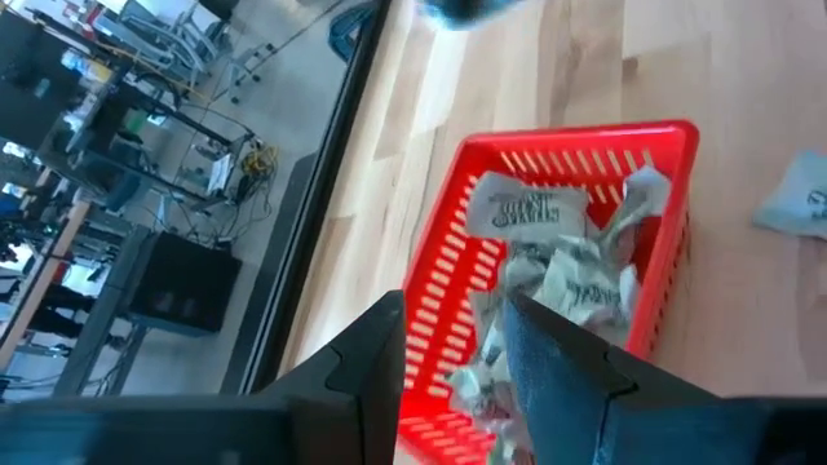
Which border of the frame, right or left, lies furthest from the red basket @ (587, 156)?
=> left
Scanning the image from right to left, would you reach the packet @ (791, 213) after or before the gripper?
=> before
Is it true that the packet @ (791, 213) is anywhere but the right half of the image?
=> no
